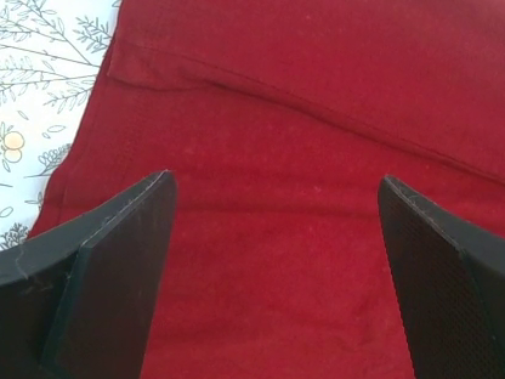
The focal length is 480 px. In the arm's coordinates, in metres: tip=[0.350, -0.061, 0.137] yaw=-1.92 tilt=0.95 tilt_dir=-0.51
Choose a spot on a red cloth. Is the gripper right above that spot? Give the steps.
Red cloth: pixel (359, 74)
Where the gripper would land: (230, 172)
Offset right in the picture ≈ 0.073 m
Offset up in the picture ≈ 0.055 m
Picture right, in the arm's axes = (cos(yaw), sin(yaw)) = (cos(-1.92), sin(-1.92)) = (-0.342, -0.940)
Picture up, in the arm's axes = (-sin(yaw), cos(yaw)) = (0.940, -0.342)
Move = offset right × picture right + offset up × picture up = 0.073 × (-0.342, -0.940) + 0.055 × (0.940, -0.342) = (0.027, -0.087) m
Goal = tip + move = (0.350, -0.061) + (0.027, -0.087) = (0.377, -0.148) m
Length of the move = √(0.027² + (-0.087)²) = 0.091 m
Lined up (within 0.02 m)? 0.091 ≥ 0.02, so no
